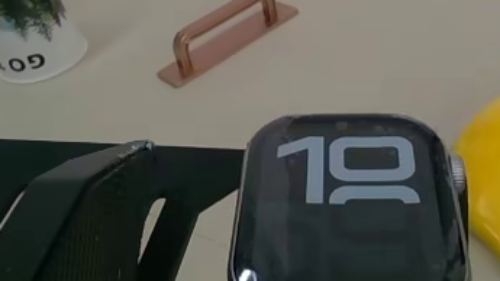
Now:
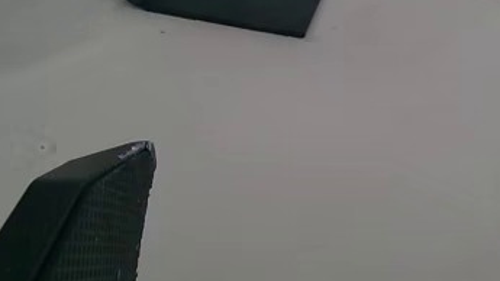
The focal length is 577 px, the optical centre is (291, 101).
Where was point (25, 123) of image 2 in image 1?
out of view
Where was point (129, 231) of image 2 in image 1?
on the gripper
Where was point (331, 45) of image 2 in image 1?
out of view
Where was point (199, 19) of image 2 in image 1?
out of view
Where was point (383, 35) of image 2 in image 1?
out of view
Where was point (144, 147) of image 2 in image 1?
on the gripper
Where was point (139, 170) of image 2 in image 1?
on the gripper
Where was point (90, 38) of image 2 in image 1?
out of view
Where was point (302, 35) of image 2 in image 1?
out of view
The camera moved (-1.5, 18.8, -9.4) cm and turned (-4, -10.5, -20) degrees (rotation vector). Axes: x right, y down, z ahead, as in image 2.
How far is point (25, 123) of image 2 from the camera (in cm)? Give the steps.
Match in image 1: out of view, so can't triangulate
Estimated depth ≈ 23.9 cm
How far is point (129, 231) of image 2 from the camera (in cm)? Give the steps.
Match in image 1: it moves with the camera, so can't triangulate
Estimated depth ≈ 8.8 cm
